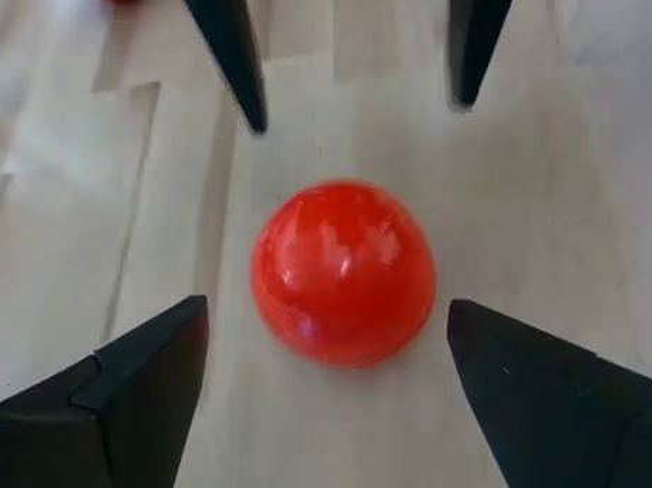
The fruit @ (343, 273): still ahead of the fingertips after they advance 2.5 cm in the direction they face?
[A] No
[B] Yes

A

